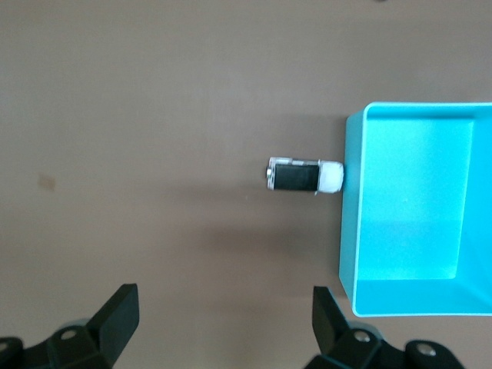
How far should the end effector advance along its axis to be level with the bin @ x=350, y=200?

30.7cm

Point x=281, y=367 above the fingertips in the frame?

no

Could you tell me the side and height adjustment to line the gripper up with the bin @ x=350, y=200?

17.7cm right, 0.1cm up

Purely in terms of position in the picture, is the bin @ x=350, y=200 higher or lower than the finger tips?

higher

